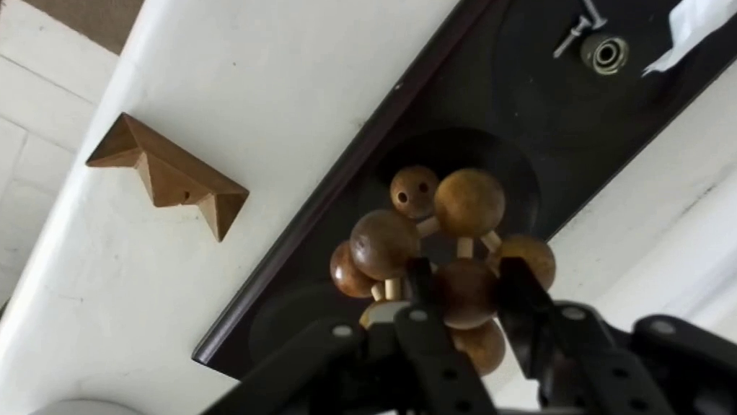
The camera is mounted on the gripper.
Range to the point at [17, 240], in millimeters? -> 1562mm or so.
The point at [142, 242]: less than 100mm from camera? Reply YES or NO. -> NO.
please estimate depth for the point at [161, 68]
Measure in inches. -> I'd say 8.7in.
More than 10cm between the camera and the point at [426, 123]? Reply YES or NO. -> YES.
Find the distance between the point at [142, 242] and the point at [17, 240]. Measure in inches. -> They're about 62.9in apart.
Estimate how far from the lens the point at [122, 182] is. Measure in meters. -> 0.242m.
